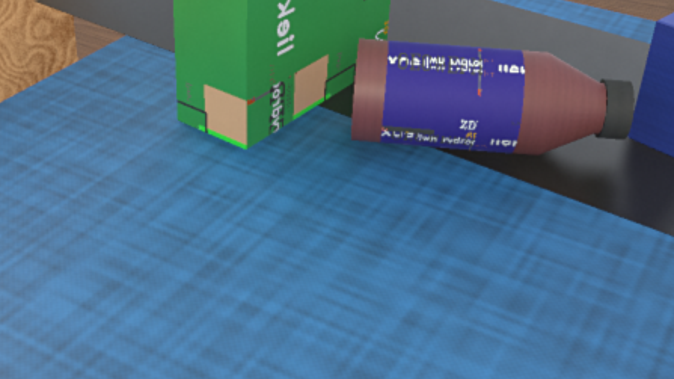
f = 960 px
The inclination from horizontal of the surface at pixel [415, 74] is 41 degrees.
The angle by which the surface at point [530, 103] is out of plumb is 27 degrees.
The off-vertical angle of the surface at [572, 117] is 11 degrees.
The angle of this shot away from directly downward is 57 degrees.
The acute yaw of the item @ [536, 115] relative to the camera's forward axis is 88 degrees.
